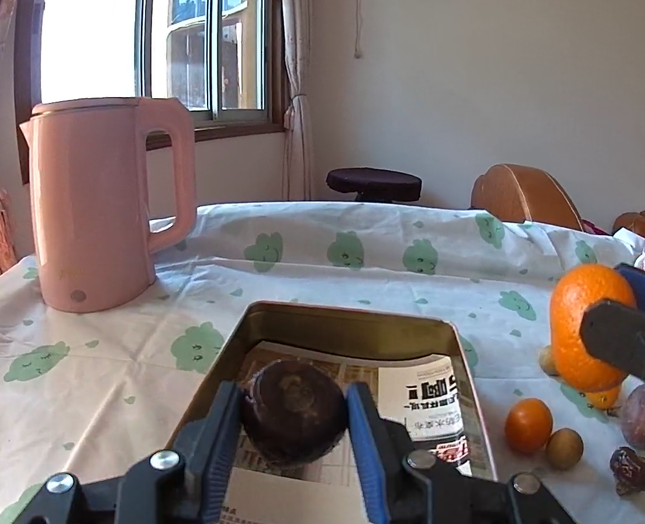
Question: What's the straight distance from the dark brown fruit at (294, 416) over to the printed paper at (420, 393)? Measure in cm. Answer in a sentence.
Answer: The dark brown fruit at (294, 416) and the printed paper at (420, 393) are 15.2 centimeters apart.

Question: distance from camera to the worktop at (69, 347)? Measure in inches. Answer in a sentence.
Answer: The depth of the worktop at (69, 347) is 9.9 inches.

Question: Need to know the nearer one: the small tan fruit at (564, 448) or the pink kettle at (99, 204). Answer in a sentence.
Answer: Weighing the small tan fruit at (564, 448) against the pink kettle at (99, 204) for camera distance, the nearer is the small tan fruit.

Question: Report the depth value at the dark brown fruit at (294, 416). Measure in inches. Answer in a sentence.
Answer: The z-distance from the camera to the dark brown fruit at (294, 416) is 4.1 inches.

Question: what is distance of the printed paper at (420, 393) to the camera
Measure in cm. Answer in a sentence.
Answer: Relative to the camera, the printed paper at (420, 393) sits at a depth of 22.9 centimeters.

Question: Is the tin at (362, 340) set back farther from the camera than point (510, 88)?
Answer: Nope

